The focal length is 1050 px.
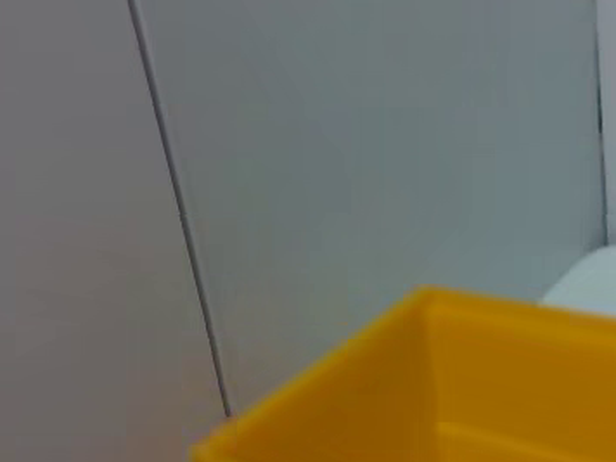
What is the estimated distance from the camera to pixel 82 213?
0.367m

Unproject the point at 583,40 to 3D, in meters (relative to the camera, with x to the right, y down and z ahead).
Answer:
(0.178, -0.123, 0.690)

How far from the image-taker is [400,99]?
1.704ft

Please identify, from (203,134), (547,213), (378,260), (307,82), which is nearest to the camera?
(203,134)

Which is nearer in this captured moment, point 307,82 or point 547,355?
point 547,355

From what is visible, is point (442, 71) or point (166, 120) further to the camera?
point (442, 71)

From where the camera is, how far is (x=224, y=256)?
426 mm

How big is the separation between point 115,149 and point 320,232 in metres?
0.128

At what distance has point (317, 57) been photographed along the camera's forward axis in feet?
1.524

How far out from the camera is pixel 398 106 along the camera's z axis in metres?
0.520

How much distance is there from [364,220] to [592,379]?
15.3 centimetres

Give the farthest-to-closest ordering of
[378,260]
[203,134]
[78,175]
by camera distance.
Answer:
1. [378,260]
2. [203,134]
3. [78,175]

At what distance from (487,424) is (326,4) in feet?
0.634

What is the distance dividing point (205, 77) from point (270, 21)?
4.5 cm

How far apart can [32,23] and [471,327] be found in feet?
0.652

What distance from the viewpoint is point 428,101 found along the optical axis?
1.773 ft

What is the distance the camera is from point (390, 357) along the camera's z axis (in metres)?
0.411

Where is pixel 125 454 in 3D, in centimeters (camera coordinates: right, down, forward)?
(-6.8, 8.4, 39.2)

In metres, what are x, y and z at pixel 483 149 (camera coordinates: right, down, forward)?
(0.099, -0.046, 0.594)

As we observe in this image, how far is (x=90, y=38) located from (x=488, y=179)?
298mm

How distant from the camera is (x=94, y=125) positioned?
368mm

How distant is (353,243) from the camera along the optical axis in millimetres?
498

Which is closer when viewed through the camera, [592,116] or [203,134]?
[203,134]
